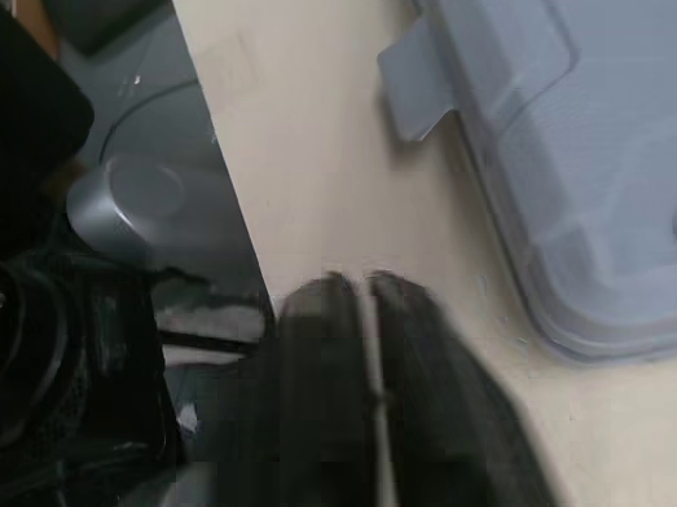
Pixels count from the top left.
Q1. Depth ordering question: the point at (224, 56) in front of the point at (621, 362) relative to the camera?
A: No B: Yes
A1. A

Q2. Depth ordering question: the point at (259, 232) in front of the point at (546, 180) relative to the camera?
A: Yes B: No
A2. B

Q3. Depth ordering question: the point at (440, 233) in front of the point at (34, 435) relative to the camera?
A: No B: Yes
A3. B

